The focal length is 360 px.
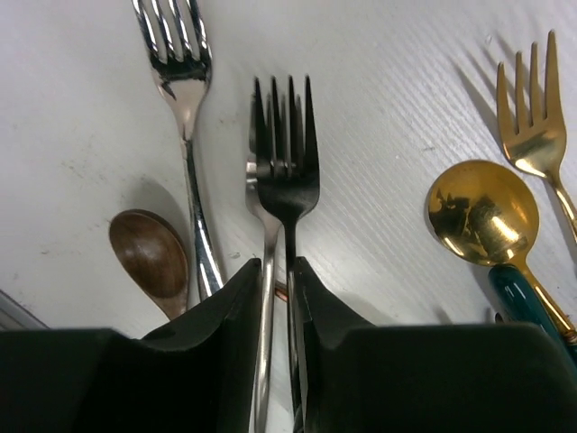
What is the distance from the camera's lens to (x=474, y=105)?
14.2cm

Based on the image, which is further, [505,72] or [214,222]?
[214,222]

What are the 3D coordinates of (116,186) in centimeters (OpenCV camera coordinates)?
(-8.2, -1.6, 16.7)

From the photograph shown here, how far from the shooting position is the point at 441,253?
165 millimetres

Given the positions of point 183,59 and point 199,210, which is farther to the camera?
point 199,210

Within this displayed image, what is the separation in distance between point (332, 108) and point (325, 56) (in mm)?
20

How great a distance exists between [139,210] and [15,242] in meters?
0.08

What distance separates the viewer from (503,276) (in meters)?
0.16

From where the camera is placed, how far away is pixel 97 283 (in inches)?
7.38

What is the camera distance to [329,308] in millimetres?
89

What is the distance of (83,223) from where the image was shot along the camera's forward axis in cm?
17.6

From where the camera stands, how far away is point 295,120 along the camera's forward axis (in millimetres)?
146

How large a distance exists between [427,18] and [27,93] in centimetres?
17.1

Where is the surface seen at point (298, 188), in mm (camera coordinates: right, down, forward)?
(4, -13, 150)

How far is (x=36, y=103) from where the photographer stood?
0.515ft

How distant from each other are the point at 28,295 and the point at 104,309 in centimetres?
4.3

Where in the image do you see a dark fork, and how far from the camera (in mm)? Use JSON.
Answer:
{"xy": [287, 172], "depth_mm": 149}

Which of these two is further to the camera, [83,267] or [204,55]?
[83,267]
